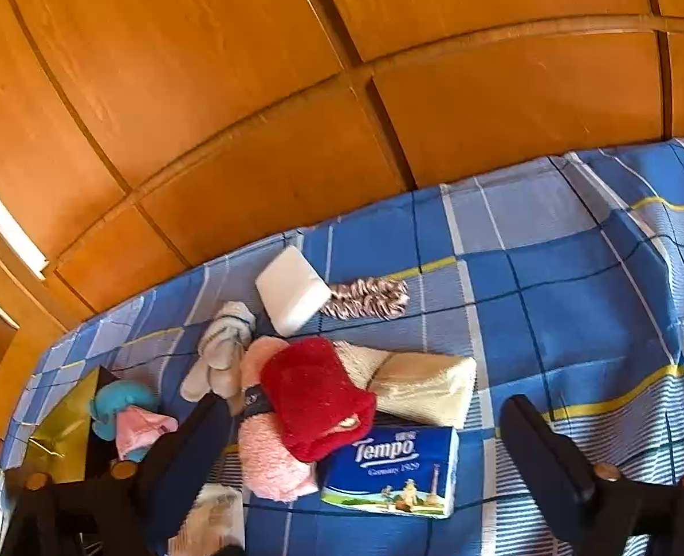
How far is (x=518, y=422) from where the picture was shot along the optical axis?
0.280 ft

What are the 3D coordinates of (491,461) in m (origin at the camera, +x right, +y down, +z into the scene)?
(0.085, 0.105, 0.170)

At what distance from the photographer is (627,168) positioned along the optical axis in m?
0.259

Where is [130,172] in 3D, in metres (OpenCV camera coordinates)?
(-0.313, -0.158, 0.438)

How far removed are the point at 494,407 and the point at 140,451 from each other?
0.924ft

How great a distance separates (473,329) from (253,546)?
0.223 m

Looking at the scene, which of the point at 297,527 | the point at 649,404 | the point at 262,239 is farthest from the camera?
the point at 262,239

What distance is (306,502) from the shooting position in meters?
0.197

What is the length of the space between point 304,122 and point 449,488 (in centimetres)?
38.0

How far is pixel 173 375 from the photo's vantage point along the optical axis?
35.0 cm

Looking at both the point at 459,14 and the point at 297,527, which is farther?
the point at 459,14

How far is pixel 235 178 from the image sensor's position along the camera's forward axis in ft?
1.439

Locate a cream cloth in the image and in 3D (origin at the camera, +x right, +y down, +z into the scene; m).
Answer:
[424,382], at (0.049, 0.062, 0.201)

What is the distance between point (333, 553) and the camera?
0.539 ft

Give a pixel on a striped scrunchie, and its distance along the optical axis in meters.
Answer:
(366, 298), 0.291 meters

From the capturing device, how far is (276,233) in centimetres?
44.8

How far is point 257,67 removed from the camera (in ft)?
1.096

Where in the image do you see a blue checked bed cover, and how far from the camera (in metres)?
(630,296), 0.191 metres

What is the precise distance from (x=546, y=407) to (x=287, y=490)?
170 millimetres

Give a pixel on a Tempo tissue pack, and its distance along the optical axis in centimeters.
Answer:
(395, 468), 17.0 centimeters

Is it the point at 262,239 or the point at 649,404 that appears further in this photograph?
the point at 262,239
